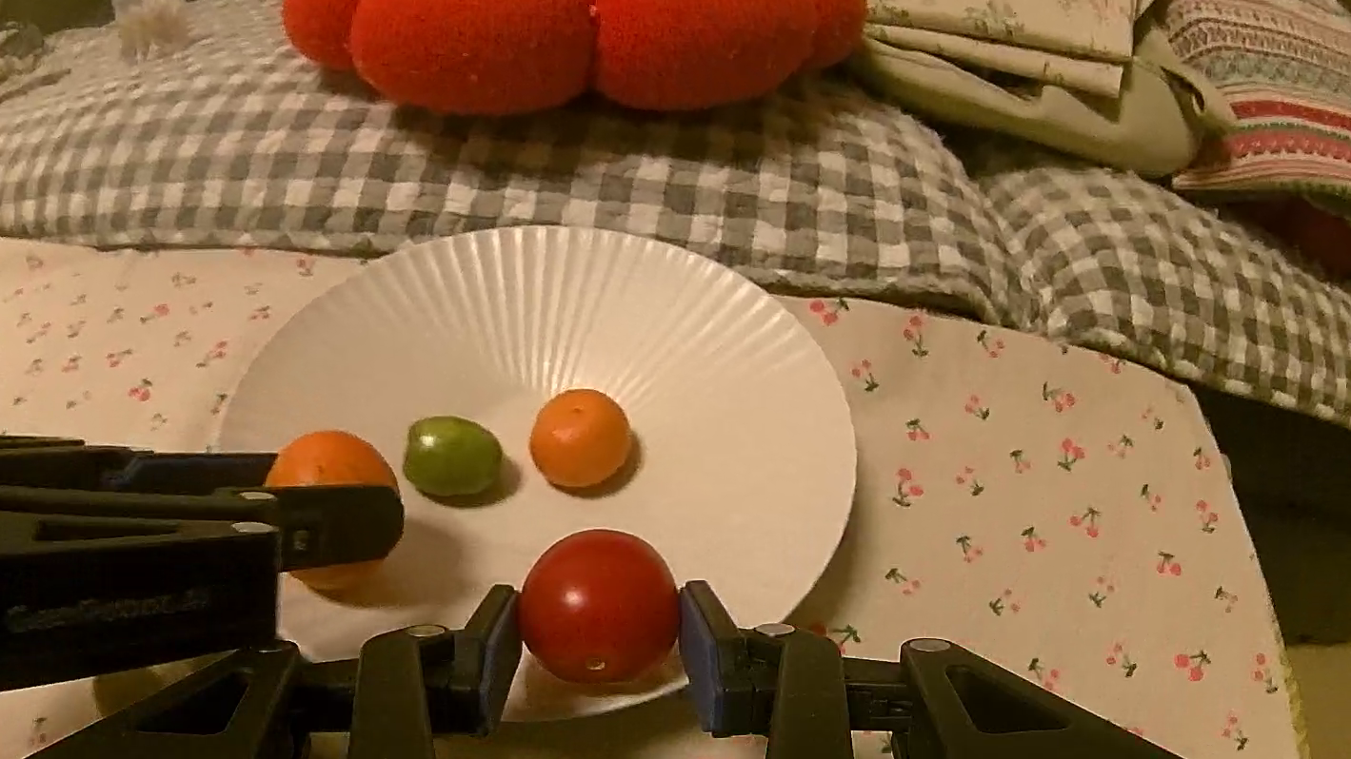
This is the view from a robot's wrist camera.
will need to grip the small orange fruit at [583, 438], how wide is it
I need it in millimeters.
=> Something like 36 mm.
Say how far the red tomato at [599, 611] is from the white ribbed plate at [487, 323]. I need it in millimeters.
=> They're about 181 mm apart.
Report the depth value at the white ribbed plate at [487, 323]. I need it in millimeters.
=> The camera is 288 mm from the white ribbed plate at [487, 323].
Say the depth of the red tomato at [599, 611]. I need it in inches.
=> I'd say 5.2 in.
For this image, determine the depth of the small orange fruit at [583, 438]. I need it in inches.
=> Close to 9.4 in.
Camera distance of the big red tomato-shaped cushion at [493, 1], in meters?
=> I'd say 0.286 m.
